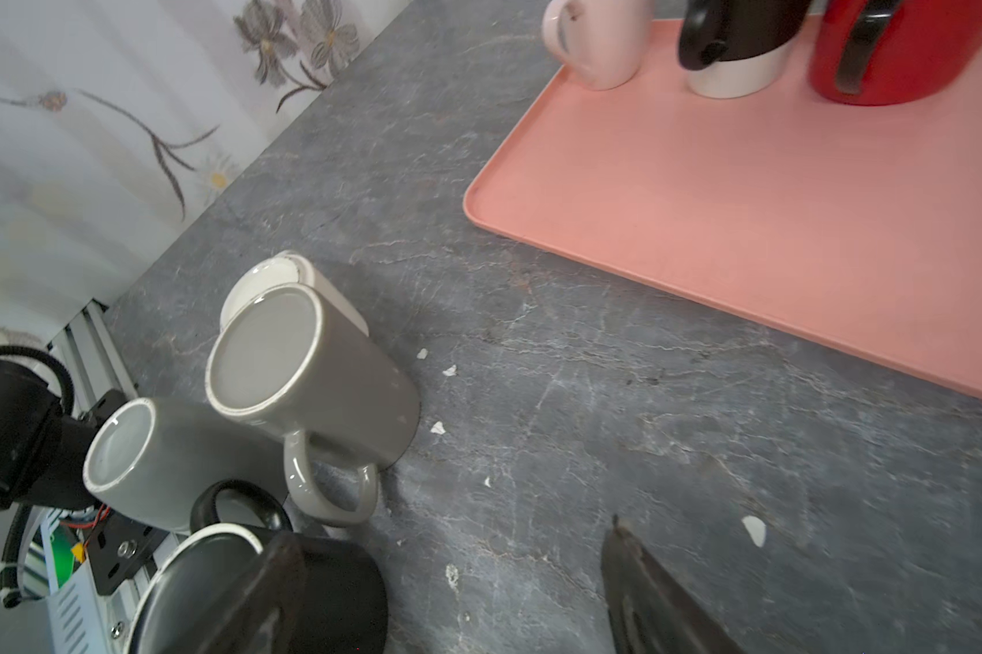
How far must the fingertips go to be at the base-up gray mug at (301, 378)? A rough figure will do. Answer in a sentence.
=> The distance separating the base-up gray mug at (301, 378) from the fingertips is 12 cm.
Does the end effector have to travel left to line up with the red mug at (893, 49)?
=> Nope.
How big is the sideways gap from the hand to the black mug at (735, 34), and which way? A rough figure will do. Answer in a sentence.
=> Relative to the jaws, the side-to-side position of the black mug at (735, 34) is 21 cm to the right.
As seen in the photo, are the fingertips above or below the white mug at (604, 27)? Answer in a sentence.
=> In the photo, the fingertips are below the white mug at (604, 27).
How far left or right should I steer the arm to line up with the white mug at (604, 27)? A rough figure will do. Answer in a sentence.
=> The lateral shift required before the jaws line up with the white mug at (604, 27) is 13 cm to the right.
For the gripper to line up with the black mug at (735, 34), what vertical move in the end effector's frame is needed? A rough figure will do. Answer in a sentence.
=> Aligning the fingers with the black mug at (735, 34), as seen in the wrist camera, takes a vertical move of 14 cm up.
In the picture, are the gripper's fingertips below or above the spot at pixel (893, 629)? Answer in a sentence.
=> In the picture, the gripper's fingertips are above the spot at pixel (893, 629).
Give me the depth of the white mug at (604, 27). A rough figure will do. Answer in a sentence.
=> From where the picture was taken, the white mug at (604, 27) is about 32 cm away.
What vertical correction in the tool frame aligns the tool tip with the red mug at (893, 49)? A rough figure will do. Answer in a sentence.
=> Viewed through the wrist-mounted camera, the red mug at (893, 49) is displaced vertically from the gripper's boresight by 13 cm up.
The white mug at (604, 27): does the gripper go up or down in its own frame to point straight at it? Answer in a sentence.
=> In the end effector's frame, the vertical direction toward the white mug at (604, 27) is up.
